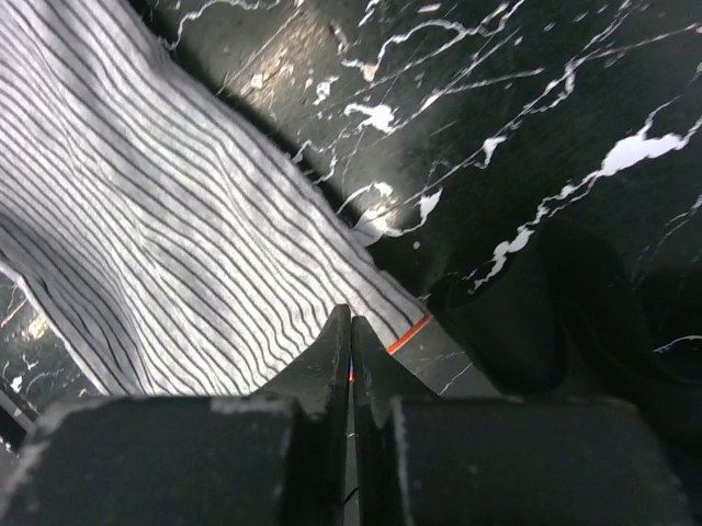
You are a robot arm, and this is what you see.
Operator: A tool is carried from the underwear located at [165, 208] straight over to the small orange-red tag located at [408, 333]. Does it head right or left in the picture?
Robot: right
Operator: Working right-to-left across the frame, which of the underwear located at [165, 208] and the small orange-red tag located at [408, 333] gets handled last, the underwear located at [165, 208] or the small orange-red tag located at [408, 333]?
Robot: the underwear
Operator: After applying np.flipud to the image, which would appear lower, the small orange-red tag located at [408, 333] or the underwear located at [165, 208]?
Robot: the underwear
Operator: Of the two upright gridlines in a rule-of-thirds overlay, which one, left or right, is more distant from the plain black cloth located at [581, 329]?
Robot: left
